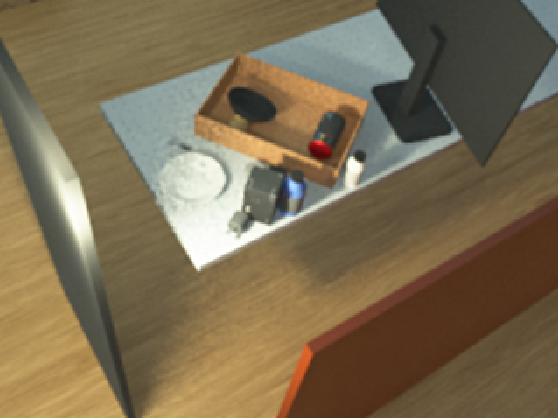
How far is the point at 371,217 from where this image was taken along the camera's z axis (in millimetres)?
2567

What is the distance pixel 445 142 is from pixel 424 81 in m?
0.189

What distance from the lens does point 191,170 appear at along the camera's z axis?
152.7cm

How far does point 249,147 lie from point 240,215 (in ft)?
0.682

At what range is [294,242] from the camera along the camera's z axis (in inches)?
96.76

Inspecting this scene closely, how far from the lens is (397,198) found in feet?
8.657

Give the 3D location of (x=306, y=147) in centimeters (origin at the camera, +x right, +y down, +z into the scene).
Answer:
(7.2, -16.0, 161.3)

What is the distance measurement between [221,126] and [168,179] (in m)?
0.182

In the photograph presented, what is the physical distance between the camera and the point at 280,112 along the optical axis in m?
1.670

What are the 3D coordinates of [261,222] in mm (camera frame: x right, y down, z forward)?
(-41, 32, 1465)

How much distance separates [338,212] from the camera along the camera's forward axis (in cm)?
256.2

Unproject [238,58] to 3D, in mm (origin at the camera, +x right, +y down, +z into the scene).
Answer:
(-109, -410, 1691)

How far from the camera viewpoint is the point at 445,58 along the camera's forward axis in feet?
4.986

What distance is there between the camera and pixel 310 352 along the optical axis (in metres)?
0.973

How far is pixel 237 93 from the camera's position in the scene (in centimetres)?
161.9

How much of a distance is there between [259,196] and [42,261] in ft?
4.051
